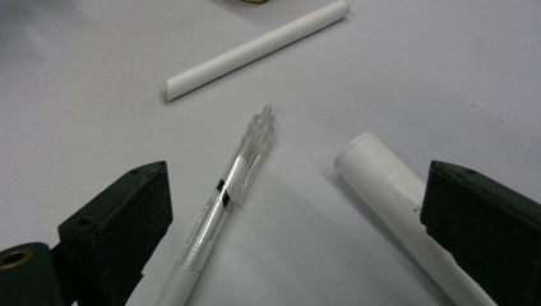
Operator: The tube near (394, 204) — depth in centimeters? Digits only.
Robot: 11.1
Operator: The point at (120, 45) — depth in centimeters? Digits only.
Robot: 22.5
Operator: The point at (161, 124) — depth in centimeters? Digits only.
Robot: 17.5
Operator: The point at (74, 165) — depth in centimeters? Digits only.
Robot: 16.7
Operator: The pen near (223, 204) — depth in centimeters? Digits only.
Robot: 14.1
